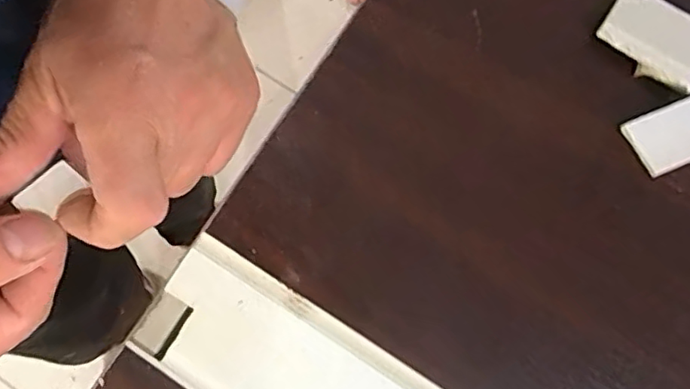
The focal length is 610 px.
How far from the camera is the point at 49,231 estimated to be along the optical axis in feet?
0.737

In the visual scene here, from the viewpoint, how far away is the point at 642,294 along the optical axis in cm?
27.9

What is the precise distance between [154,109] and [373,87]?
4.64 inches

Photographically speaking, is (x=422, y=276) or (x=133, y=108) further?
(x=422, y=276)

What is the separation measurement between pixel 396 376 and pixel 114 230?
0.437 feet

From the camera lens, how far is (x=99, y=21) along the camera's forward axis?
0.212 m

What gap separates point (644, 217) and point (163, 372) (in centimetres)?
22.7

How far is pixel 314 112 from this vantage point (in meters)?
0.287

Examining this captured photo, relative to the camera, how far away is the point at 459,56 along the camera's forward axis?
30.0 centimetres

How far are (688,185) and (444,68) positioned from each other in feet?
0.410

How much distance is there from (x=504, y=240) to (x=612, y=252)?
0.049 metres

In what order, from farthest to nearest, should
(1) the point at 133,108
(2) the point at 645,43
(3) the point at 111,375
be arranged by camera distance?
(2) the point at 645,43 > (3) the point at 111,375 > (1) the point at 133,108

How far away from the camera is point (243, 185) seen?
279 millimetres

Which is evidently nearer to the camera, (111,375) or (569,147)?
(111,375)

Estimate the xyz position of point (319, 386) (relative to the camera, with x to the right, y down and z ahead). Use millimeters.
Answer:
(-11, 82, 261)

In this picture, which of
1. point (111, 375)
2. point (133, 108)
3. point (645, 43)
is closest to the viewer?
point (133, 108)

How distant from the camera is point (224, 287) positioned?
26.7 cm

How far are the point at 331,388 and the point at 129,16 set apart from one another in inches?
6.70

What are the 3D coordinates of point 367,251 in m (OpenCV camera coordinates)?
(0.010, 0.026, 0.276)

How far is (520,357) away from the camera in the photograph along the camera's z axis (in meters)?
0.272

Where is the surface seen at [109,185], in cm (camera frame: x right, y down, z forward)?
(-8.1, -0.3, 20.5)

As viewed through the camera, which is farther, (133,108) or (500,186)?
(500,186)

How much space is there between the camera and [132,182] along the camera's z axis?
0.207 meters
